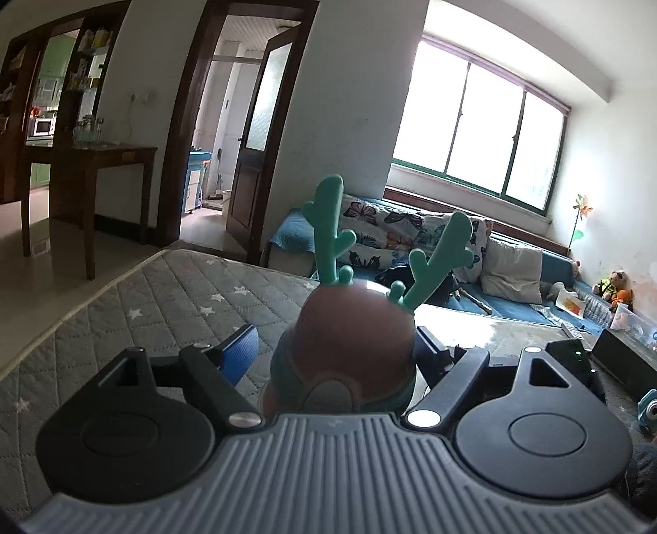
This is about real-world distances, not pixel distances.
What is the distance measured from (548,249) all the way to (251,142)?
2957 mm

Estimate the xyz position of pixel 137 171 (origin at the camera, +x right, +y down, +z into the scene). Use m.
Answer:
(-1.488, -0.650, 1.889)

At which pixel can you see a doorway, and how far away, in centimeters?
[230,136], 368.9 centimeters

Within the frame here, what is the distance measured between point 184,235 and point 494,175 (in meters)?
2.985

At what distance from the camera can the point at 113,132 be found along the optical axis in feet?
5.799

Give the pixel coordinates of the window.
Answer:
[472, 140]

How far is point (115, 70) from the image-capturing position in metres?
1.603

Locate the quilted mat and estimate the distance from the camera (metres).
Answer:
[185,296], 0.427 metres

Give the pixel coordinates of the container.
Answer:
(353, 349)

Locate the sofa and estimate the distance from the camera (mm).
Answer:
(513, 288), 1853 mm

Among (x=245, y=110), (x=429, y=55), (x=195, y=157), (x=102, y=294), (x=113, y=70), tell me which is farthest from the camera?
(x=245, y=110)

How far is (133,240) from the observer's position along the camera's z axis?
205.6 cm

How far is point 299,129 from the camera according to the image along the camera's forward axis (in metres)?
1.912

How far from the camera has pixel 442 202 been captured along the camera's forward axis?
238.1 cm

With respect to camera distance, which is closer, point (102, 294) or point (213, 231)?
point (102, 294)

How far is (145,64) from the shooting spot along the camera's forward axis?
1.636 meters

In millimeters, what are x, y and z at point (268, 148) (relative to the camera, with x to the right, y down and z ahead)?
(-455, -750, 1970)

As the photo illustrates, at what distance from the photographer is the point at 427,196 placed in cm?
256.3

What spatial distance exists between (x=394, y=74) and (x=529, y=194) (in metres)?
1.988

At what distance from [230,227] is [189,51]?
1.655 m

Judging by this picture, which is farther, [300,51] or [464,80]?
[464,80]

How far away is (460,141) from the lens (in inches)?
102.13
